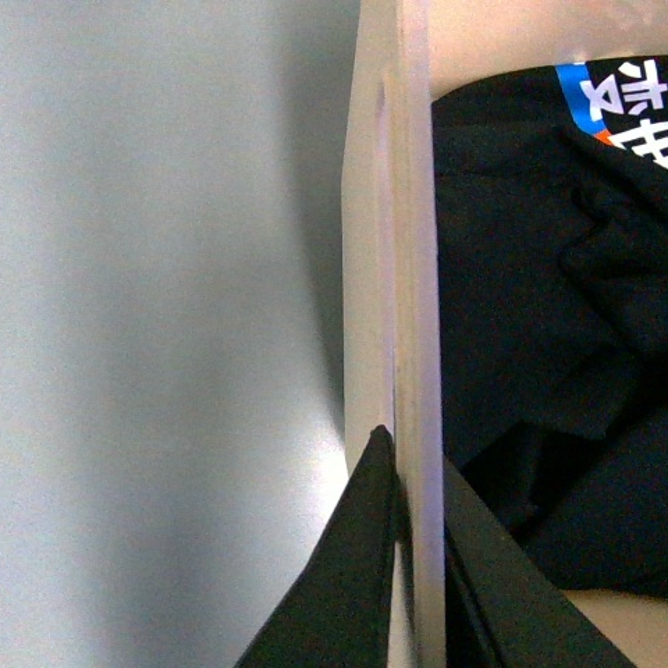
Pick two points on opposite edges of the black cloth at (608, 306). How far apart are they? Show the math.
Real size ≈ 20.4 cm
Edges: (608, 61), (608, 586)
Size in pixels = 586 − 61 = 525 px
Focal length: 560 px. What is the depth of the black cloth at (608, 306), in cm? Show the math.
Depth = focal length × real size ÷ size in pixels = 560 × 20.4 ÷ 525 = 21.8 cm
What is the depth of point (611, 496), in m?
0.209
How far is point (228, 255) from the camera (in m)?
0.255
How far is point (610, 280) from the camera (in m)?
0.220
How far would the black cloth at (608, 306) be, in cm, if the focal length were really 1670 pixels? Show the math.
Depth = focal length × real size ÷ size in pixels = 1670 × 20.4 ÷ 525 = 64.9 cm
